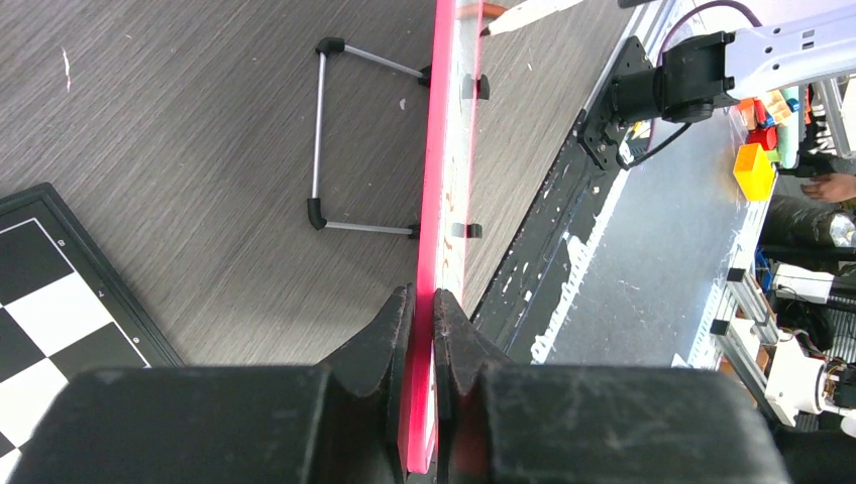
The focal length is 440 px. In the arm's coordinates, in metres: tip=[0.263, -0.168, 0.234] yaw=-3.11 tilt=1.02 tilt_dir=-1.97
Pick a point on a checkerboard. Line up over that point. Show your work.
Checkerboard: at (79, 328)
Spot straight below the gripper: (261, 271)
Offset right in the picture ≈ -0.109 m
Offset up in the picture ≈ -0.030 m
Picture right, in the arm's axes = (cos(yaw), sin(yaw)) = (cos(-3.11), sin(-3.11)) = (-1.000, -0.032)
Picture up, in the arm's axes = (-sin(yaw), cos(yaw)) = (0.032, -1.000)
Move = offset right × picture right + offset up × picture up = -0.109 × (-1.000, -0.032) + (-0.030) × (0.032, -1.000) = (0.108, 0.033) m
Goal = tip + move = (0.263, -0.168) + (0.108, 0.033) = (0.371, -0.135) m
Length of the move = √(0.108² + 0.033²) = 0.113 m
Lined up already (within 0.02 m)? 0.113 ≥ 0.02, so no
